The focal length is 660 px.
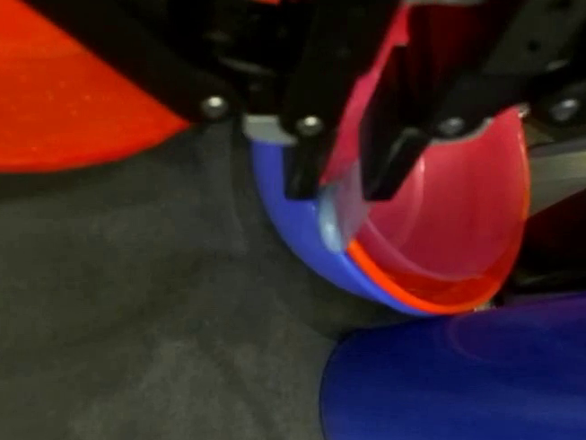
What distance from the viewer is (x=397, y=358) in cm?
25.2

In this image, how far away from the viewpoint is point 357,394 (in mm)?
258

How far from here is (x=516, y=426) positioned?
0.210m

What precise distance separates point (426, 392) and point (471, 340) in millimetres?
24

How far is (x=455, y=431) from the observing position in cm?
22.5

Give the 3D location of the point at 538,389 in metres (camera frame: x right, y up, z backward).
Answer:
(0.072, -0.051, -0.207)

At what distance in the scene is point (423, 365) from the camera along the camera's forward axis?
0.793 ft

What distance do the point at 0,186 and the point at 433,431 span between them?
166mm

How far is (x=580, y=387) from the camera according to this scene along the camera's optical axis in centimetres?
19.9

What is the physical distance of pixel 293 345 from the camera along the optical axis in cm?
27.0

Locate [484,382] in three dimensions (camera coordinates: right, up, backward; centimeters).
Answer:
(6.0, -5.2, -22.0)

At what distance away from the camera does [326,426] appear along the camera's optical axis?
269 millimetres

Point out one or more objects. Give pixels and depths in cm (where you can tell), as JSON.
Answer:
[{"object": "purple-blue round bowl", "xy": [296, 221]}, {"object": "tall royal-blue cup", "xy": [527, 414], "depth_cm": 20.8}, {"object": "glossy pink-red round bowl", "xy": [450, 208]}]
